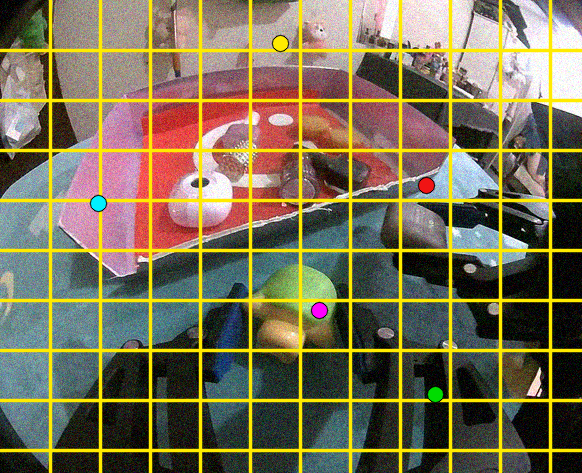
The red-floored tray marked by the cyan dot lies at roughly 0.109 m from the camera.
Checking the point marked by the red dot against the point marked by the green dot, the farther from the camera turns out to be the point marked by the red dot.
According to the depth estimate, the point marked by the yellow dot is 0.901 m from the camera.
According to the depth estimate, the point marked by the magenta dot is 0.092 m from the camera.
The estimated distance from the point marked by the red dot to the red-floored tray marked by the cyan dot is 0.291 m.
